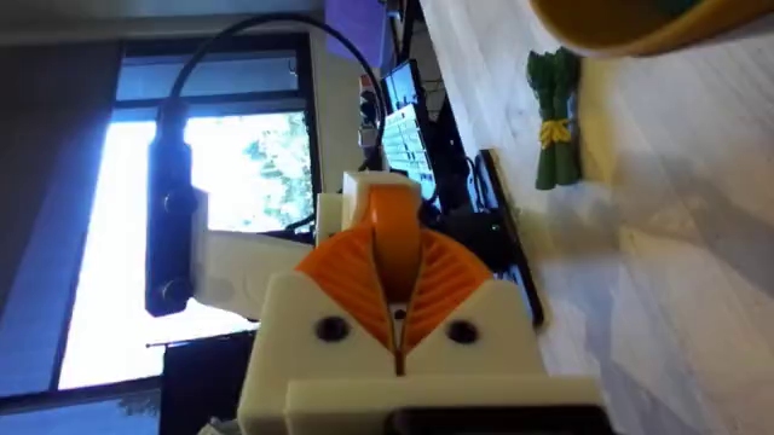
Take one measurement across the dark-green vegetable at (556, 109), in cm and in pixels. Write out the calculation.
Actual size ≈ 9.5 cm
Endpoints: (552, 51), (563, 184)
Apparent size = √((563 - 552)² + (184 - 51)²) = 133 px
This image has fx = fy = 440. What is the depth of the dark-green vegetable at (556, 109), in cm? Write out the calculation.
Depth = focal length × actual size / apparent size = 440 × 9.5 / 133 = 31.4 cm
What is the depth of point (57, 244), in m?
2.493
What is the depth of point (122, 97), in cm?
305.3
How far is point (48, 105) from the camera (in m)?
2.853
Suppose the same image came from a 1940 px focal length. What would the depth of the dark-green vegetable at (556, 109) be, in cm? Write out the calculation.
Depth = focal length × actual size / apparent size = 1940 × 9.5 / 133 = 138.6 cm
